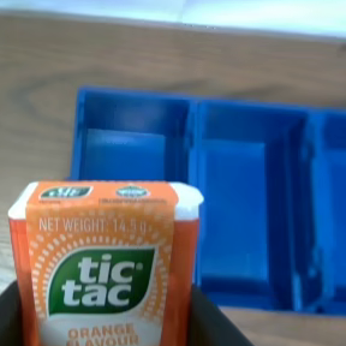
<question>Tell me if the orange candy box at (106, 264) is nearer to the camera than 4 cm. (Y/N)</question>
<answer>N</answer>
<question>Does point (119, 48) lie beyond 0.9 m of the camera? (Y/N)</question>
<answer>N</answer>
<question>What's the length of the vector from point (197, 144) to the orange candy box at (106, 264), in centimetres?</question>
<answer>25.6 cm</answer>
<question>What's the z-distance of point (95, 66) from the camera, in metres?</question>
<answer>0.407 m</answer>
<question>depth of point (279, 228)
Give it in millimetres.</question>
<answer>380 mm</answer>
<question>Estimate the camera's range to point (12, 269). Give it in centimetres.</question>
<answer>34.0 cm</answer>
